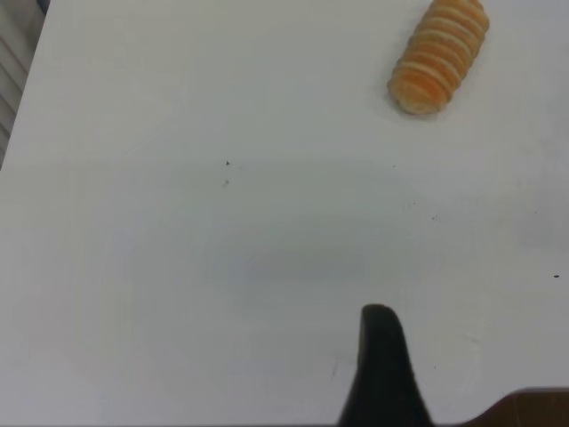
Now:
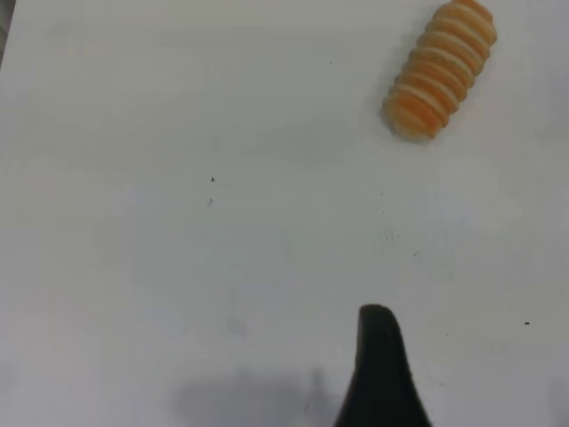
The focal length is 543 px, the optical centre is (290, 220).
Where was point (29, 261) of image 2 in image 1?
[47, 246]
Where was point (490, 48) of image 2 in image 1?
[484, 34]
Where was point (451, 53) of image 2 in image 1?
[448, 34]
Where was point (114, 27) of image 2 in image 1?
[131, 39]
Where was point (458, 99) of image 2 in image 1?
[460, 75]
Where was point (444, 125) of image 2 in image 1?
[448, 100]
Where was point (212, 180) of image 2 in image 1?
[227, 163]
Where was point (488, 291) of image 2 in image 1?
[511, 249]
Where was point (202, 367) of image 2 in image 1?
[222, 338]
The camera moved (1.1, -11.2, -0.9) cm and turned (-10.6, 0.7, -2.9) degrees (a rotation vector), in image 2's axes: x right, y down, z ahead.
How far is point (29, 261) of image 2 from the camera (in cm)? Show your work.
Same point in image 1: (47, 246)
Lens distortion: small
Corrected for the turn = (47, 246) rotated by (10.6, -0.7, 2.9) degrees = (38, 132)
Disparity in y = 132 - 261 = -129 px
Pixels from centre = 132 - 220 = -88 px
Depth = (focal length * move down - pixels from centre * move ahead) / disparity = (543 * (-11.2) - (-88) * (-0.9)) / (-129) = (-6081.6 - 79.2) / (-129) = -6160.8 / (-129) = 47.8 cm
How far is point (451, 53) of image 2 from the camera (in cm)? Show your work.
Same point in image 1: (448, 34)
Lens distortion: small
Corrected for the turn = (448, 34) rotated by (10.6, -0.7, 2.9) degrees = (467, -77)
Disparity in y = -77 - 53 = -130 px
Pixels from centre = -77 - 220 = -297 px
Depth = (focal length * move down - pixels from centre * move ahead) / disparity = (543 * (-11.2) - (-297) * (-0.9)) / (-130) = (-6081.6 - 267.3) / (-130) = -6348.9 / (-130) = 48.8 cm
